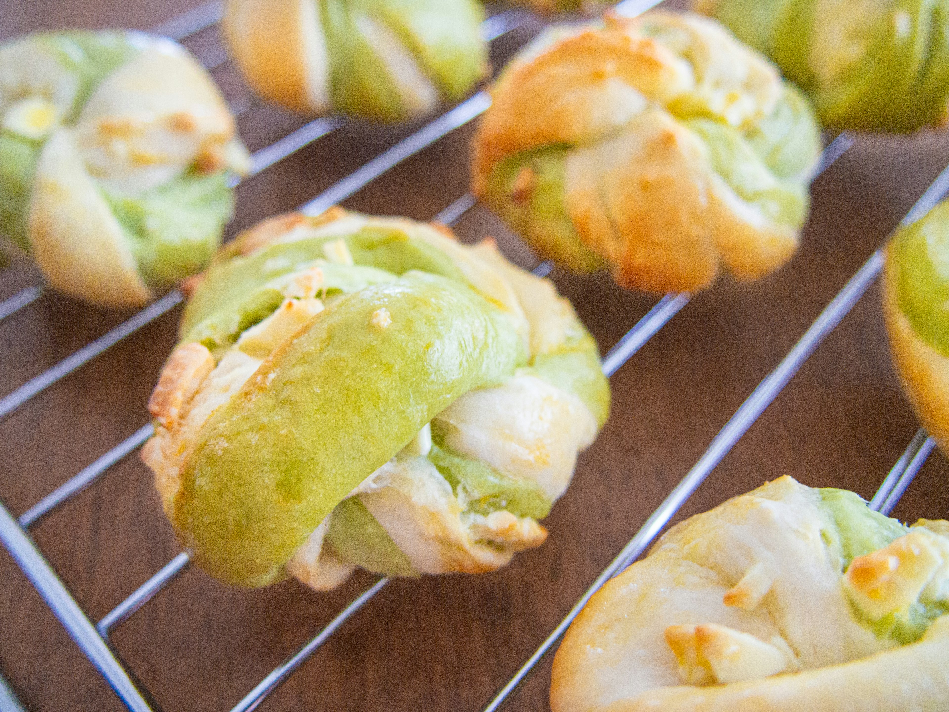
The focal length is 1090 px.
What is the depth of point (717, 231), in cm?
22.5
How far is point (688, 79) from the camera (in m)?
0.231
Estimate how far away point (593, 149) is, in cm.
23.1
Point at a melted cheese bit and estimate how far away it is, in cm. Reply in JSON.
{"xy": [721, 654], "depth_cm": 15.4}
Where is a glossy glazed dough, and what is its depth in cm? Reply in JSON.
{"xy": [370, 403], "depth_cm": 16.9}
